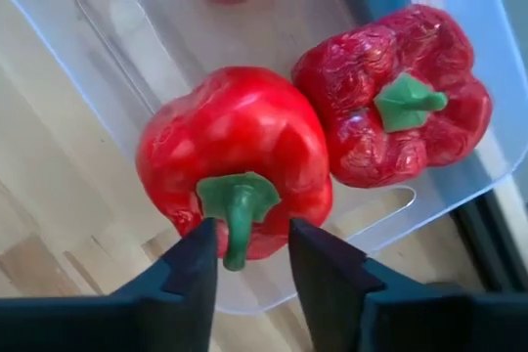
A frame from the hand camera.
[INFO] up-down alignment to the pepper @ column 395, row 93, tool frame: 4.4 centimetres up
[INFO] the pepper @ column 395, row 93 offset from the gripper tips along pointing direction: 2.6 centimetres
[INFO] required lateral move for the pepper @ column 395, row 93: right
